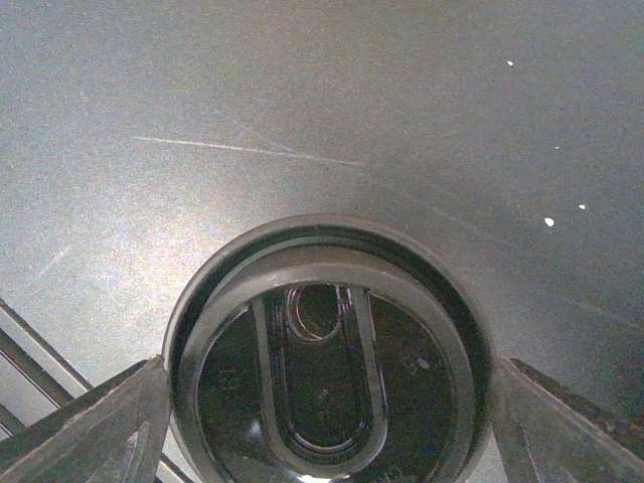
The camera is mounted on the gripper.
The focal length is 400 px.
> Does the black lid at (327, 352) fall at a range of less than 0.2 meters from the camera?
Yes.
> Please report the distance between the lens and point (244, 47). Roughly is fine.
0.19 meters.
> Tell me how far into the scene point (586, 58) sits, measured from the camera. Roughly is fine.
0.19 meters.
